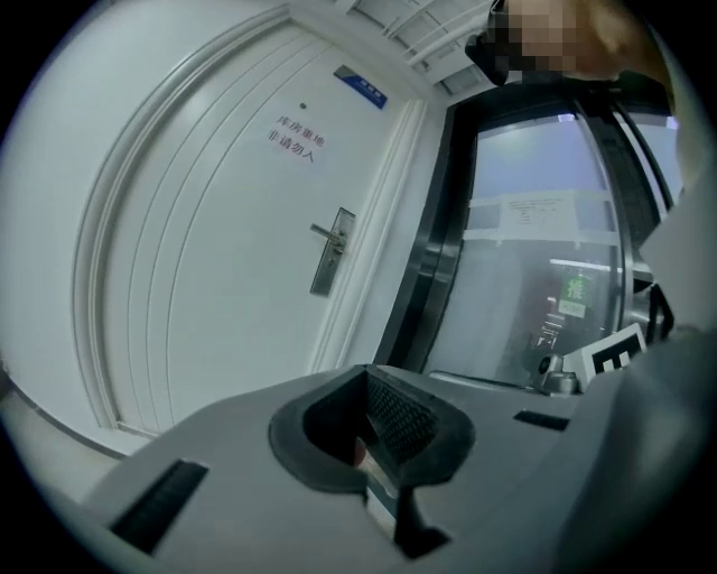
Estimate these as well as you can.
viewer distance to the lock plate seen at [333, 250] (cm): 60.0
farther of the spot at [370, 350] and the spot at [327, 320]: spot at [370, 350]
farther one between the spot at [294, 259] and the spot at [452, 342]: spot at [452, 342]
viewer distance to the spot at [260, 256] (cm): 48.2
